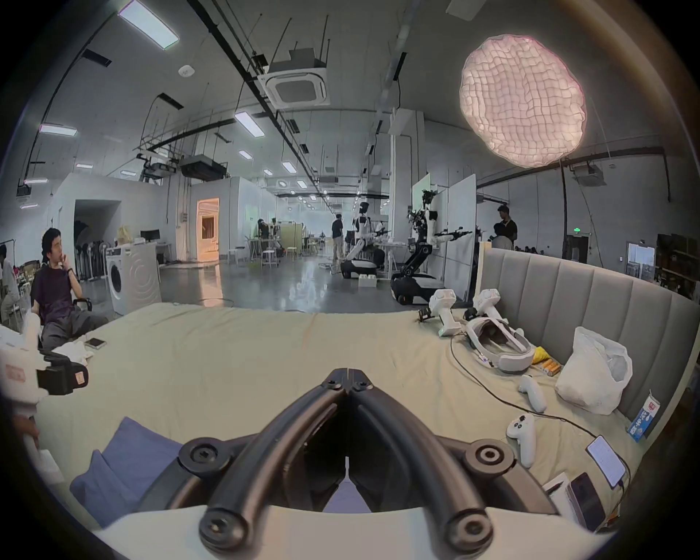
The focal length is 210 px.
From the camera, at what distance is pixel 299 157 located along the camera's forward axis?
6.20 meters

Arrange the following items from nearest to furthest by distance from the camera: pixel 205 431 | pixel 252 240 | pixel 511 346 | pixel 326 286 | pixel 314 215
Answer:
pixel 205 431, pixel 511 346, pixel 326 286, pixel 252 240, pixel 314 215

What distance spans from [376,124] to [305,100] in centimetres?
325.7

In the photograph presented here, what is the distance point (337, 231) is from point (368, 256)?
7.242 feet

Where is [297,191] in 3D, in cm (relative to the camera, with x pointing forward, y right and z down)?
(699.9, -192.3, -323.8)

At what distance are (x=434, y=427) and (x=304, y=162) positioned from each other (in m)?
8.15

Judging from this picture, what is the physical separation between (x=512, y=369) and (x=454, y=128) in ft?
25.51

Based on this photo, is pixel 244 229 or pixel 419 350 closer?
pixel 419 350

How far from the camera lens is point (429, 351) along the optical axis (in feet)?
2.10

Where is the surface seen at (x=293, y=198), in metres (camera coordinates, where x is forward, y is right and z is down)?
(6.853, -2.016, -2.919)

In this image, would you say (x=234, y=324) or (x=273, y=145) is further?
(x=273, y=145)

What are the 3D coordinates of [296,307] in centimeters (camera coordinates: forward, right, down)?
(250.3, -66.5, 33.3)

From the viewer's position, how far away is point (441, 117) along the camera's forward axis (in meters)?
4.73

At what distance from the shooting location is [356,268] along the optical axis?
3924 millimetres

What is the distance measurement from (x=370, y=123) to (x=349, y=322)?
6979 millimetres

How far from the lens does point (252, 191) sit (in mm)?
6501

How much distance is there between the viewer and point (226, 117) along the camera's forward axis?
3606 mm

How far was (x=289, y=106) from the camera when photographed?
2.69 meters

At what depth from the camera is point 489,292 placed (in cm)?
77.9

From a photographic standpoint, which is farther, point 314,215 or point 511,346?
point 314,215

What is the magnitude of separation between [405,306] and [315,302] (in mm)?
1171

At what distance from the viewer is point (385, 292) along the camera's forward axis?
3.22 metres

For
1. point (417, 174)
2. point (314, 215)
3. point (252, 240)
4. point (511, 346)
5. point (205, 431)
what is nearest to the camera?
point (205, 431)
